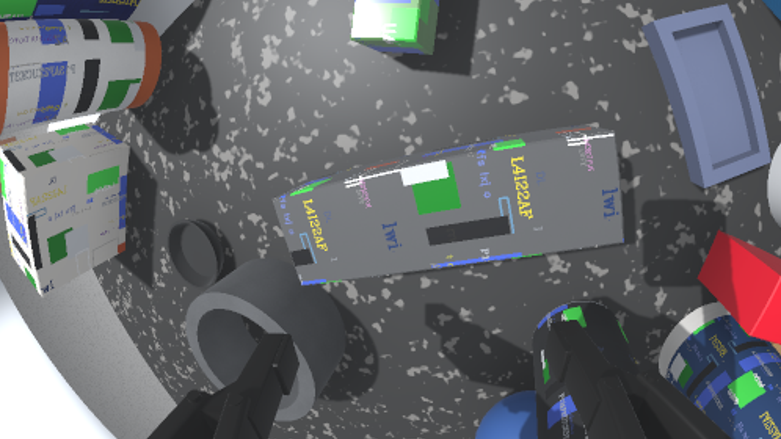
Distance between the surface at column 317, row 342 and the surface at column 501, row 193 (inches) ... 5 inches
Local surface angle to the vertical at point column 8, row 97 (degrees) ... 1°
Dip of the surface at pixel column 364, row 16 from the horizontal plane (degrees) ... 0°
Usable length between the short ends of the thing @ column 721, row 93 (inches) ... 3 inches
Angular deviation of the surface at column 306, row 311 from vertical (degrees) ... 0°
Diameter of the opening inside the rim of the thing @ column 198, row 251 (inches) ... 2 inches
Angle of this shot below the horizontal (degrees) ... 66°
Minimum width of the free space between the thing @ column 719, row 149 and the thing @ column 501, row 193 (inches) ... 2 inches
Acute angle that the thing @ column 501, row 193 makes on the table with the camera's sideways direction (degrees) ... 15°
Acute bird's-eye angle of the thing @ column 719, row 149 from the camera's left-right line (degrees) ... 63°
